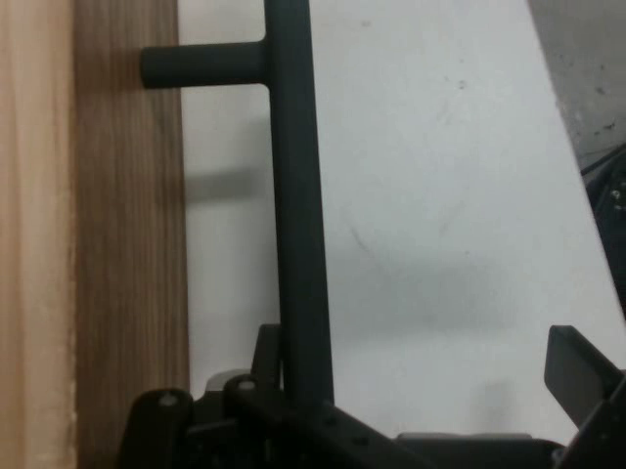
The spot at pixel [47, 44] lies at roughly 112 millimeters from the camera.
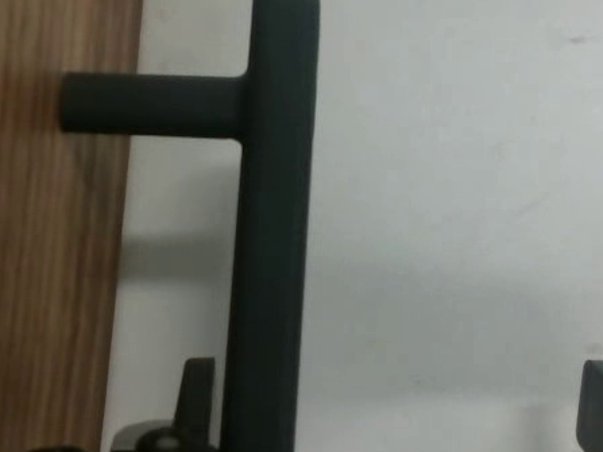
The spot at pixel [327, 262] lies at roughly 234 millimeters from the camera.
